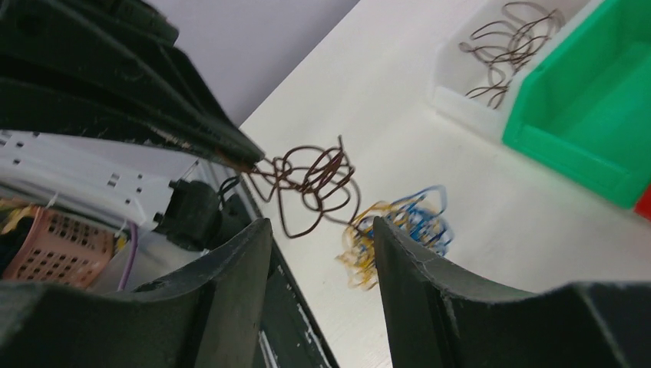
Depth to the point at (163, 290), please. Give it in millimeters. around 68 mm
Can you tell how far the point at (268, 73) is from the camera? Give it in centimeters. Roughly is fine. around 74 cm
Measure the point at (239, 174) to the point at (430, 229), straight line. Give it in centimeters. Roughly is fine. around 40 cm
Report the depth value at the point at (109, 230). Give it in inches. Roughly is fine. around 29 in
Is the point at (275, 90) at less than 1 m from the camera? yes
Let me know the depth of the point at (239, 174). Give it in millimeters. around 639 mm
